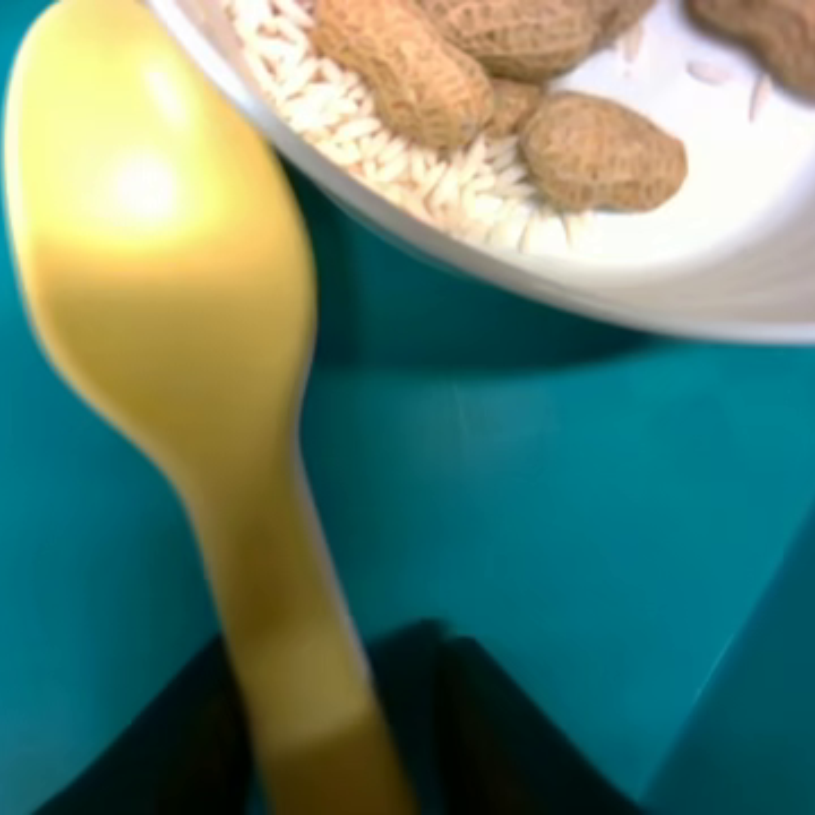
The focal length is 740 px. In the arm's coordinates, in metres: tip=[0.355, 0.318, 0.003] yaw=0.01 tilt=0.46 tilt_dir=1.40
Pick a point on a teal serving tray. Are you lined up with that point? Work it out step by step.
Teal serving tray: pixel (707, 521)
Where the gripper would land: (340, 673)
Offset right in the image ≈ 0.053 m
Offset up in the image ≈ 0.018 m
Image right, in the arm's axes = (cos(yaw), sin(yaw)) = (cos(0.01), sin(0.01)) = (1.000, 0.010)
Image up, in the arm's axes = (-sin(yaw), cos(yaw)) = (-0.010, 1.000)
Move = offset right * image right + offset up * image up = 0.053 * (1.000, 0.010) + 0.018 * (-0.010, 1.000) = (0.053, 0.019) m
Target = tip + move = (0.355, 0.318) + (0.053, 0.019) = (0.408, 0.337) m
Distance to move = sqrt(0.053^2 + 0.019^2) = 0.056 m
Lined up (within 0.02 m)? 0.056 >= 0.02, so no
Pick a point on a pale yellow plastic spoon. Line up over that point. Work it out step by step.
Pale yellow plastic spoon: pixel (159, 241)
Where the gripper would land: (340, 673)
Offset right in the image ≈ -0.021 m
Offset up in the image ≈ 0.053 m
Image right, in the arm's axes = (cos(yaw), sin(yaw)) = (cos(0.01), sin(0.01)) = (1.000, 0.010)
Image up, in the arm's axes = (-sin(yaw), cos(yaw)) = (-0.010, 1.000)
Move = offset right * image right + offset up * image up = -0.021 * (1.000, 0.010) + 0.053 * (-0.010, 1.000) = (-0.022, 0.053) m
Target = tip + move = (0.355, 0.318) + (-0.022, 0.053) = (0.333, 0.371) m
Distance to move = sqrt((-0.022)^2 + 0.053^2) = 0.057 m
Already lined up (within 0.02 m)? 0.057 >= 0.02, so no
